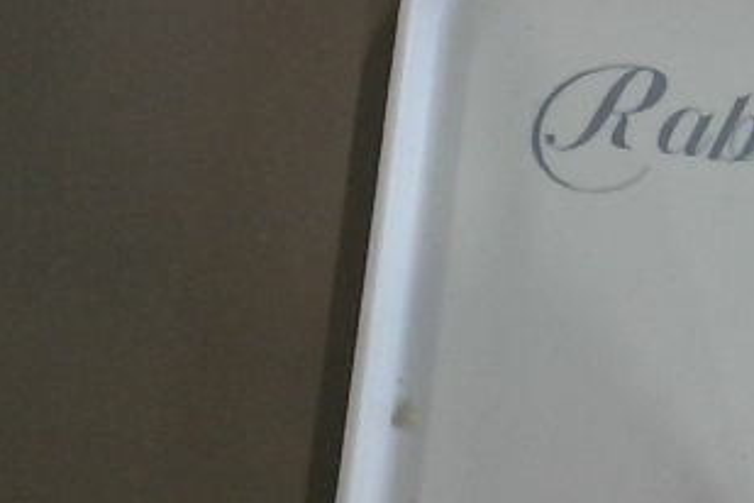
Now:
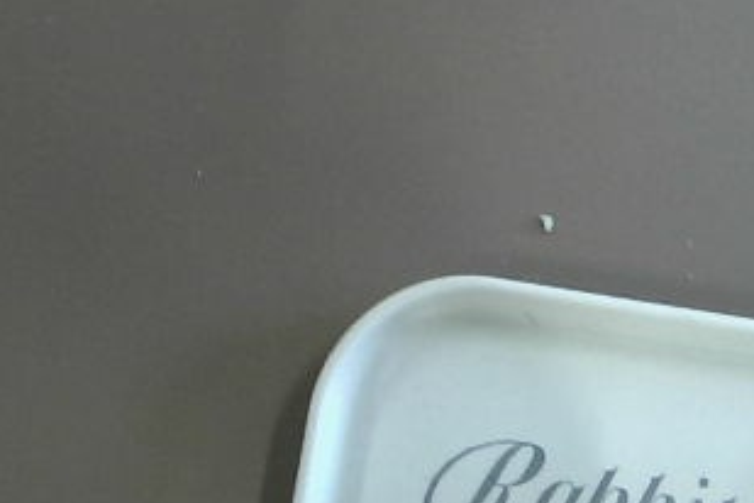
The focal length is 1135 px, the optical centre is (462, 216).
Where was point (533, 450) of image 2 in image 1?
[652, 75]
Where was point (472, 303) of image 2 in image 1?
out of view
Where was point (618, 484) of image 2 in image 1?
[753, 112]
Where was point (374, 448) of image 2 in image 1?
[474, 72]
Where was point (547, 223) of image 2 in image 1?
out of view
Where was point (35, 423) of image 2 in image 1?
[110, 50]
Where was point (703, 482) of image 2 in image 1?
out of view
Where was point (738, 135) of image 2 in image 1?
out of view
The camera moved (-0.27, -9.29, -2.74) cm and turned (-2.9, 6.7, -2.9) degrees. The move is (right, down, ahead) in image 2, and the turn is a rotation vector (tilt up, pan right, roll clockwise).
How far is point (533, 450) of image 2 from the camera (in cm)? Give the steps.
Same point in image 1: (652, 75)
Lens distortion: small
Corrected for the turn = (652, 75) rotated by (2.9, -6.7, 2.9) degrees = (527, 25)
Disparity in y = 25 − 450 = -425 px
Pixels from centre = 25 − 216 = -191 px
Depth = (focal length × move down − pixels from centre × move ahead) ÷ disparity = (1135 × (-9.29) − (-191) × (-2.74)) ÷ (-425) = (-10544.15 − 523.34) ÷ (-425) = -11067.49 ÷ (-425) = 26.0 cm
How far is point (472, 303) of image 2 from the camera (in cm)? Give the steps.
Same point in image 1: out of view, so can't triangulate
Depth by eye ≈ 25.9 cm
